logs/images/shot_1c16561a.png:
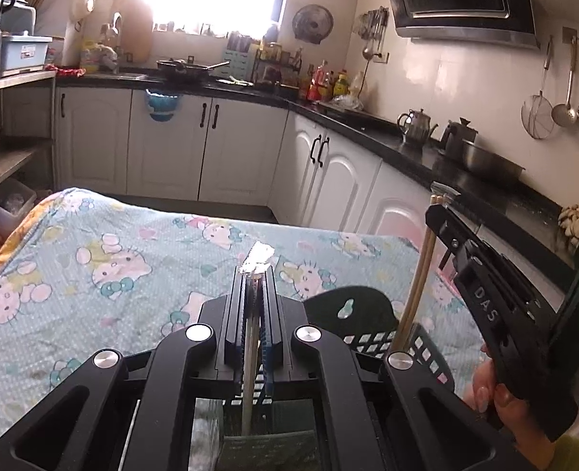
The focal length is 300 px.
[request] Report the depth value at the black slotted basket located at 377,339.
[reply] That's 23.0 cm.
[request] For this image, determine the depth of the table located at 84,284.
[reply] Depth: 31.0 cm.
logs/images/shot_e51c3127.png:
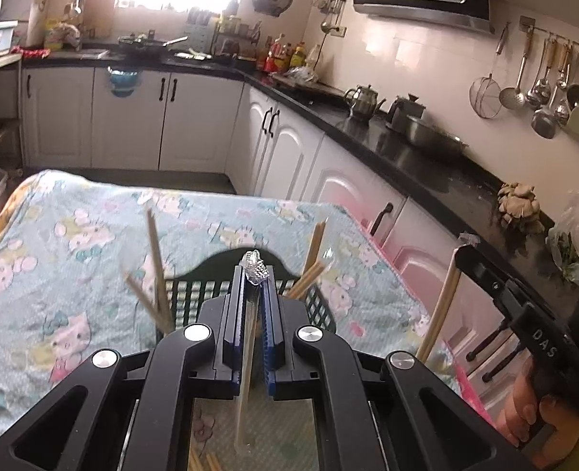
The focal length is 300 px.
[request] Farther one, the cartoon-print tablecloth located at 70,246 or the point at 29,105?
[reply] The point at 29,105, by depth.
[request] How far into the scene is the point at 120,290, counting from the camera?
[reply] 36.5 cm.
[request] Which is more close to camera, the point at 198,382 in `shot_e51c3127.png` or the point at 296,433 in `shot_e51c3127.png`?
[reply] The point at 198,382 in `shot_e51c3127.png` is closer.
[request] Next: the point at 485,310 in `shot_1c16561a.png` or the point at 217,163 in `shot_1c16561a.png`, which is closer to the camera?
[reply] Going with the point at 485,310 in `shot_1c16561a.png`.
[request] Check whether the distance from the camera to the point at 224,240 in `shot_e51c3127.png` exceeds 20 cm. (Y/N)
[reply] Y
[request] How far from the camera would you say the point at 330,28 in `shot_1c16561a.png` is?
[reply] Around 174.3 cm.
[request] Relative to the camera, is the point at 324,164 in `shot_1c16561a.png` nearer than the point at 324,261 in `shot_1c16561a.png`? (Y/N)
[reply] N
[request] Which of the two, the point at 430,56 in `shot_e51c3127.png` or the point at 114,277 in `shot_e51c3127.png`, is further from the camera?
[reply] The point at 430,56 in `shot_e51c3127.png`.
